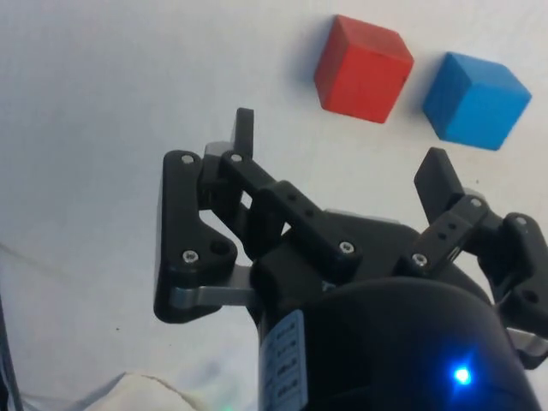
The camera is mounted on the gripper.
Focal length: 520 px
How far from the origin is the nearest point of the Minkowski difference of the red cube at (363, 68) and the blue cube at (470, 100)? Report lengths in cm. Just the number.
4.5
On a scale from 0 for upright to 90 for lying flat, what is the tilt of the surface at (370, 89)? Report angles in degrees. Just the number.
87
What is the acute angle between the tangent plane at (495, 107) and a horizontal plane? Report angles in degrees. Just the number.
1
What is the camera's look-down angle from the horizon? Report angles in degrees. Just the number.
49
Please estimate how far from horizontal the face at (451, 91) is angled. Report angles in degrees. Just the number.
89
